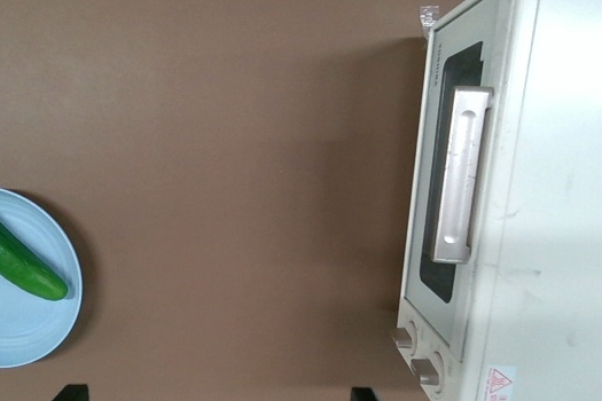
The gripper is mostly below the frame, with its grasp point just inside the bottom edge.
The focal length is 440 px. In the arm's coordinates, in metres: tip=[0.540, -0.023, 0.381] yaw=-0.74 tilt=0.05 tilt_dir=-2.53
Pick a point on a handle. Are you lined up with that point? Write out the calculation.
Handle: at (471, 102)
Where the gripper would land: (253, 223)
Offset right in the image ≈ 0.166 m
Offset up in the image ≈ 0.115 m
Image right, in the arm's axes = (cos(yaw), sin(yaw)) = (cos(-0.74), sin(-0.74)) = (0.738, -0.674)
Image up, in the arm's axes = (-sin(yaw), cos(yaw)) = (0.674, 0.738)
Move = offset right × image right + offset up × image up = 0.166 × (0.738, -0.674) + 0.115 × (0.674, 0.738) = (0.200, -0.027) m
New position = tip + move = (0.540, -0.023) + (0.200, -0.027) = (0.740, -0.050) m
Distance to move = √(0.200² + (-0.027)²) = 0.202 m
Lined up (within 0.02 m)? 0.202 ≥ 0.02, so no
